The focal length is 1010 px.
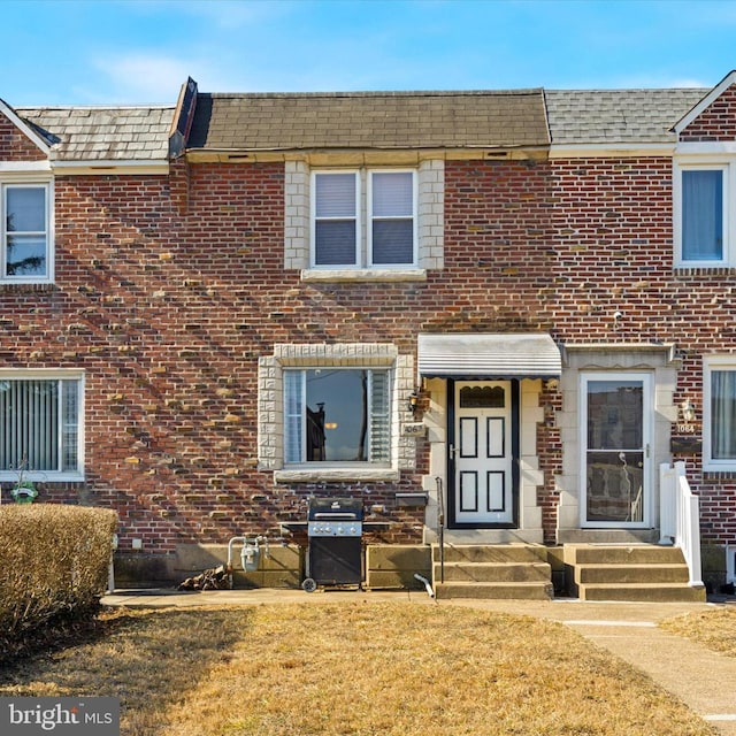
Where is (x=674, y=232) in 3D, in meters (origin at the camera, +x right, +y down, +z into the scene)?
(4.12, -1.82, 13.57)

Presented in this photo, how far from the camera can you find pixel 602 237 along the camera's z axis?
44.5 feet

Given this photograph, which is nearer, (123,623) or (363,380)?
(123,623)

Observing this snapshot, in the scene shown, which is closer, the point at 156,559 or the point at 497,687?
the point at 497,687

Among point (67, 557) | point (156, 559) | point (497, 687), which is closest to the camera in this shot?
point (497, 687)

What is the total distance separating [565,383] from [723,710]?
658 cm

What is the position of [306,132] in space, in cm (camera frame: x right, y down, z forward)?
(-85, -324, 1391)

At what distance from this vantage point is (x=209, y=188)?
1380 cm

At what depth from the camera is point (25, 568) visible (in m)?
8.95

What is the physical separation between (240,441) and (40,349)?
9.98 ft

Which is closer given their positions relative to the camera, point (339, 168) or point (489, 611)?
point (489, 611)

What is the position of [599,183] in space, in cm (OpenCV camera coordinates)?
(312, -249, 1359)

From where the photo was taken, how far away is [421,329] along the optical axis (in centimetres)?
1356

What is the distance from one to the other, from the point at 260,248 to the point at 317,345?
5.02ft

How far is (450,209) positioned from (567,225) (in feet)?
5.23

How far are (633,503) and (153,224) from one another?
7.51m

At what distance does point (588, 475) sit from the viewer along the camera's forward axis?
532 inches

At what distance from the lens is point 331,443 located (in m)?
13.8

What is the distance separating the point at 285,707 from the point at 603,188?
8.89 metres

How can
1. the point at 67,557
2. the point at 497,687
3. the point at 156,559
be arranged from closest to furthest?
the point at 497,687, the point at 67,557, the point at 156,559

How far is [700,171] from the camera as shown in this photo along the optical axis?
13742 millimetres

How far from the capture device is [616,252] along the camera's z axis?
13547 millimetres

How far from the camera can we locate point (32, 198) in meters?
14.1
